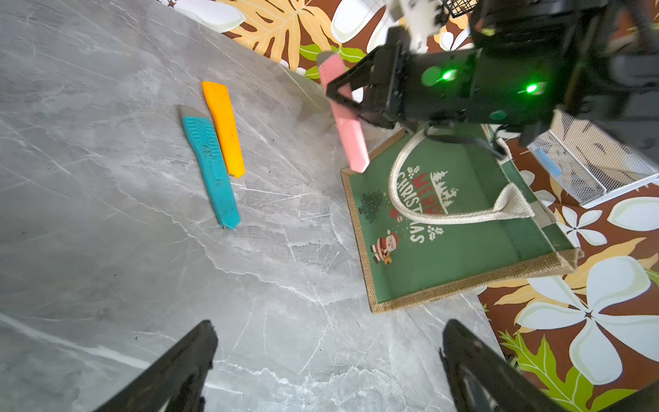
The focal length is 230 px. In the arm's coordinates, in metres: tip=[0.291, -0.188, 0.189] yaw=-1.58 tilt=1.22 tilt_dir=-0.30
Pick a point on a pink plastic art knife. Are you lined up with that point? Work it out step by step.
Pink plastic art knife: pixel (344, 121)
Spot straight below the gripper: (204, 365)
Error right in the picture ≈ 0.045 m
Error up in the picture ≈ 0.212 m
Picture right, in the arm's axes = (cos(yaw), sin(yaw)) = (cos(-1.58), sin(-1.58)) = (-0.009, -1.000)
Picture up, in the arm's axes = (-sin(yaw), cos(yaw)) = (1.000, -0.009)
Move = error right × picture right + error up × picture up = 0.045 × (-0.009, -1.000) + 0.212 × (1.000, -0.009) = (0.212, -0.047) m
New position = tip + move = (0.291, -0.188) + (0.212, -0.047) = (0.503, -0.235) m
Distance to move = √(0.212² + (-0.047)²) = 0.217 m
Lined up (within 0.02 m)? 0.217 ≥ 0.02, so no
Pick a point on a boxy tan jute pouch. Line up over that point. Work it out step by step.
Boxy tan jute pouch: pixel (463, 250)
Spot straight below the gripper: (204, 365)
Error right in the picture ≈ 0.225 m
Error up in the picture ≈ 0.113 m
Picture right, in the arm's axes = (cos(yaw), sin(yaw)) = (cos(-1.58), sin(-1.58)) = (-0.009, -1.000)
Picture up, in the arm's axes = (-sin(yaw), cos(yaw)) = (1.000, -0.009)
Move = error right × picture right + error up × picture up = 0.225 × (-0.009, -1.000) + 0.113 × (1.000, -0.009) = (0.111, -0.226) m
New position = tip + move = (0.291, -0.188) + (0.111, -0.226) = (0.402, -0.414) m
Distance to move = √(0.111² + (-0.226)²) = 0.252 m
Already lined up (within 0.02 m)? 0.252 ≥ 0.02, so no
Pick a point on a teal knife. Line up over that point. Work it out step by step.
Teal knife: pixel (210, 167)
Spot straight below the gripper: (204, 365)
Error right in the picture ≈ -0.056 m, ignoring height (the point only appears right of the landing spot because of the viewpoint)
Error up in the picture ≈ 0.182 m
Picture right, in the arm's axes = (cos(yaw), sin(yaw)) = (cos(-1.58), sin(-1.58)) = (-0.009, -1.000)
Picture up, in the arm's axes = (-sin(yaw), cos(yaw)) = (1.000, -0.009)
Move = error right × picture right + error up × picture up = -0.056 × (-0.009, -1.000) + 0.182 × (1.000, -0.009) = (0.183, 0.054) m
New position = tip + move = (0.291, -0.188) + (0.183, 0.054) = (0.474, -0.134) m
Distance to move = √(0.183² + 0.054²) = 0.191 m
Already lined up (within 0.02 m)? 0.191 ≥ 0.02, so no
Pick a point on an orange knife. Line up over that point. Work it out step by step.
Orange knife: pixel (225, 128)
Spot straight below the gripper: (204, 365)
Error right in the picture ≈ -0.057 m, ignoring height (the point only appears right of the landing spot because of the viewpoint)
Error up in the picture ≈ 0.249 m
Picture right, in the arm's axes = (cos(yaw), sin(yaw)) = (cos(-1.58), sin(-1.58)) = (-0.009, -1.000)
Picture up, in the arm's axes = (-sin(yaw), cos(yaw)) = (1.000, -0.009)
Move = error right × picture right + error up × picture up = -0.057 × (-0.009, -1.000) + 0.249 × (1.000, -0.009) = (0.250, 0.055) m
New position = tip + move = (0.291, -0.188) + (0.250, 0.055) = (0.541, -0.133) m
Distance to move = √(0.250² + 0.055²) = 0.256 m
Already lined up (within 0.02 m)? 0.256 ≥ 0.02, so no
